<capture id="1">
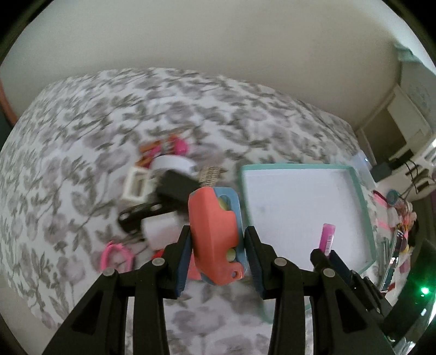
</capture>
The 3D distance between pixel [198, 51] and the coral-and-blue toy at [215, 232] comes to 488 mm.
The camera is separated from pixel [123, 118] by 284 mm.
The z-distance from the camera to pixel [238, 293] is 196 mm.
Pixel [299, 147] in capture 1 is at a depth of 323 mm.
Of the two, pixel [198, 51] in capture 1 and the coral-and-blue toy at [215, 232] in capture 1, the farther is pixel [198, 51] in capture 1.
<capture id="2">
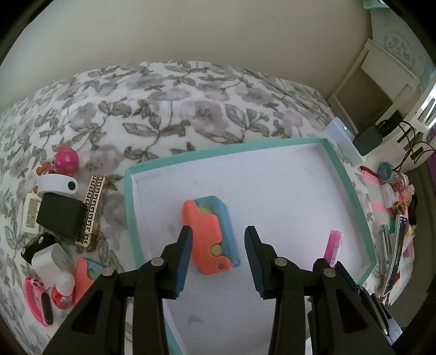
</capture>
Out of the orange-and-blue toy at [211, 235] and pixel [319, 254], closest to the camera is the orange-and-blue toy at [211, 235].
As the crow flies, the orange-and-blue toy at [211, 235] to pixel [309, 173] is 176 mm.
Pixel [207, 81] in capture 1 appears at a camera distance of 370 mm.
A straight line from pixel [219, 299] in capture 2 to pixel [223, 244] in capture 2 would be 60 mm long.
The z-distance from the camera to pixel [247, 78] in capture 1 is 420 mm.
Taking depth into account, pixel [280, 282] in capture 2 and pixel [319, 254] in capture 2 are 151 mm apart.
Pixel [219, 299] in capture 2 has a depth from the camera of 137 mm.
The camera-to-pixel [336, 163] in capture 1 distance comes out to 329 mm.
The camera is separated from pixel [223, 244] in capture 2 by 139 mm.
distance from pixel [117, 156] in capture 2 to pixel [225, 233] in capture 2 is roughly 157 mm
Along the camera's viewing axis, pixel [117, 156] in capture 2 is 180 mm out.
